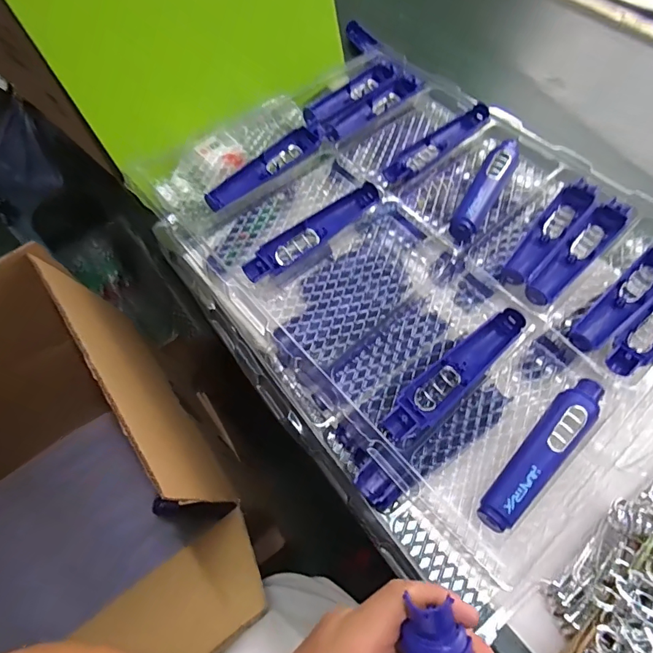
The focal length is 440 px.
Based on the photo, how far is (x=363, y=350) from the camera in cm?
44.8

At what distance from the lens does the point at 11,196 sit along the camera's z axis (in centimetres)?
109.9

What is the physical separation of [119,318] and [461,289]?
0.532 meters

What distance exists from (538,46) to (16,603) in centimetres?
124.7

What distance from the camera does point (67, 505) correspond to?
0.745m

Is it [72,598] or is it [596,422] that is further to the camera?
[72,598]

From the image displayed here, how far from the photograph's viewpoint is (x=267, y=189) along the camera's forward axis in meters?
0.517

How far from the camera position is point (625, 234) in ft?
1.637

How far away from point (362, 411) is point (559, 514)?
0.670ft

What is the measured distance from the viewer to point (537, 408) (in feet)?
1.407

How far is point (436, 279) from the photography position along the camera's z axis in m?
0.488

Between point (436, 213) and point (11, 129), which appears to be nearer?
point (436, 213)

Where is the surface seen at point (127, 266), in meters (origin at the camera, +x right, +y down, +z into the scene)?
(-0.452, -0.136, 1.014)

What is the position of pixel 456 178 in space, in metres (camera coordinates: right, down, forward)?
(0.161, -0.182, 0.548)

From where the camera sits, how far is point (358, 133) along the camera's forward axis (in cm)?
57.2

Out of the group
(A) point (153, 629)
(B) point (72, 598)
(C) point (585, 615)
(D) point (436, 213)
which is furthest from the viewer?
(B) point (72, 598)

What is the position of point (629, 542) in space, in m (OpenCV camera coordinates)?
(0.255, 0.182, 0.375)

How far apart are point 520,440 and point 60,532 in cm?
72.5

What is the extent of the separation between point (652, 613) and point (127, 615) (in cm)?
47.2

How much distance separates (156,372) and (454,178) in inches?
22.66

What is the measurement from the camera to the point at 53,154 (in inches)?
41.06

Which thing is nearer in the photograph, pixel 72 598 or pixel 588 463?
pixel 588 463

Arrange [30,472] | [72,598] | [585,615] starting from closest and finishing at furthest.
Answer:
1. [585,615]
2. [72,598]
3. [30,472]
